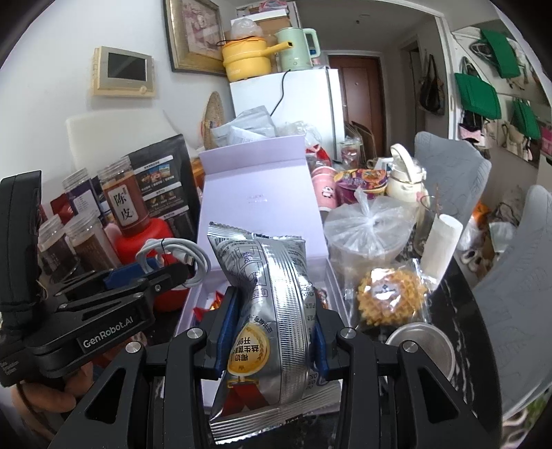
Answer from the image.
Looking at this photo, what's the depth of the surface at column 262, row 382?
around 7.9 centimetres
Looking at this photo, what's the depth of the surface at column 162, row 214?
around 37.0 centimetres
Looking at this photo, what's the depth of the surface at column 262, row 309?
around 9.2 centimetres
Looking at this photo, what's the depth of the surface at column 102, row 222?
around 31.1 centimetres
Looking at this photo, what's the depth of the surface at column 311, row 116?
around 85.1 centimetres
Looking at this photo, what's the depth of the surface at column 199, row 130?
around 76.2 centimetres
